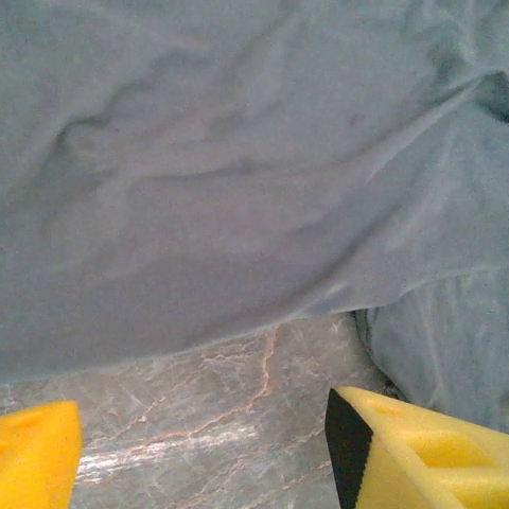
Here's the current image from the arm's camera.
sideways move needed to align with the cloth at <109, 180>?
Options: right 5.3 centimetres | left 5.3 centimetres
left 5.3 centimetres
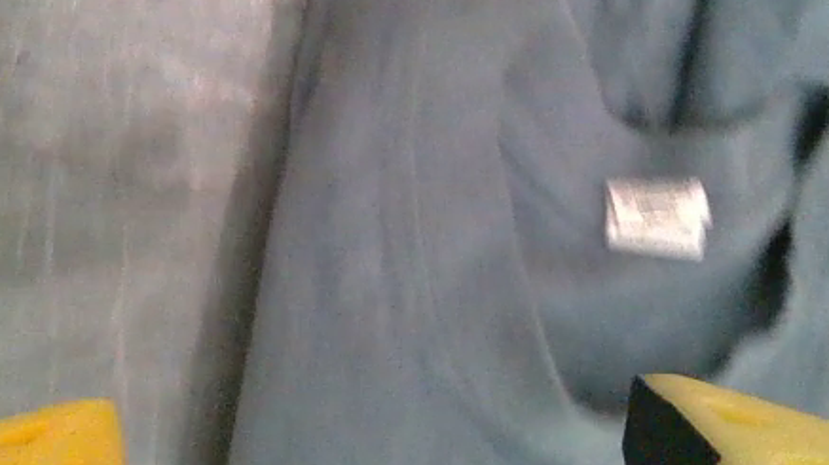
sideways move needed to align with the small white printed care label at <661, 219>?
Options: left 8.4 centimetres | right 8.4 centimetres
right 8.4 centimetres
